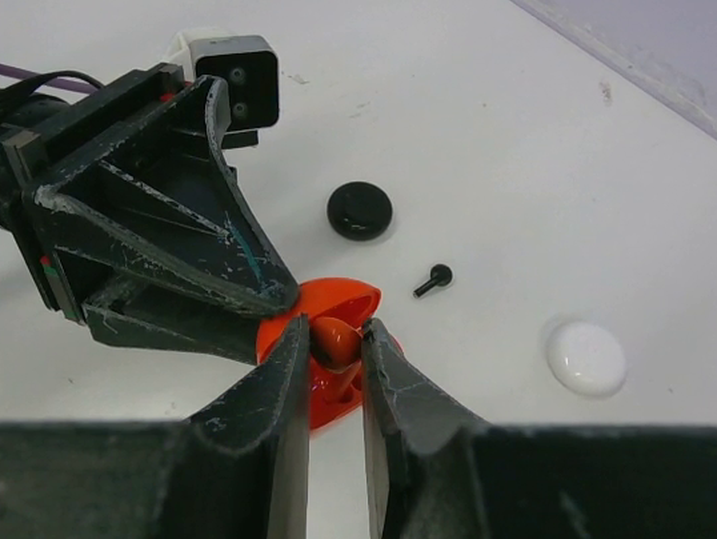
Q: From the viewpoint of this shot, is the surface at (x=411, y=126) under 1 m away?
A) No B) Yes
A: B
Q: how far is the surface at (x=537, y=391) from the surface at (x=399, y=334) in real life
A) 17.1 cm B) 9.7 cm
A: B
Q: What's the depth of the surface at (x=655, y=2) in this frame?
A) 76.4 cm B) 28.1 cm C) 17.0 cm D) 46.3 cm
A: D
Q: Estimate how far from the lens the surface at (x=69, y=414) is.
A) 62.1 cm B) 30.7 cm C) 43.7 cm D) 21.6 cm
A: B
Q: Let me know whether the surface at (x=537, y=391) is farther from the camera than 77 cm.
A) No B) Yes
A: A
